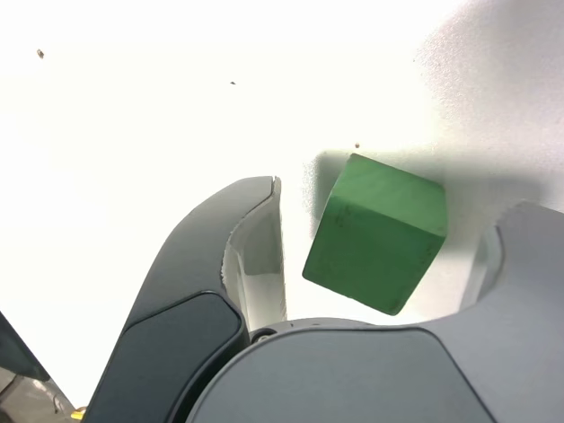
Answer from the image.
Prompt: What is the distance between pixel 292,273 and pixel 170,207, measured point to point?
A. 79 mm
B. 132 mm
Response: A

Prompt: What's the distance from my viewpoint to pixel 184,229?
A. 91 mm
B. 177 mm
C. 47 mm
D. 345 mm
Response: A

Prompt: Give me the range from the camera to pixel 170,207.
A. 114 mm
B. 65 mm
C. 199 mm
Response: C

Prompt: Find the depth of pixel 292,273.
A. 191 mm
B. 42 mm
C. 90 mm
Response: A

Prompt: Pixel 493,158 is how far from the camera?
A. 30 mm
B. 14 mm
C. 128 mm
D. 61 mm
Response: C

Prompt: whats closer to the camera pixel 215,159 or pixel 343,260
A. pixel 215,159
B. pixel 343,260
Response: B

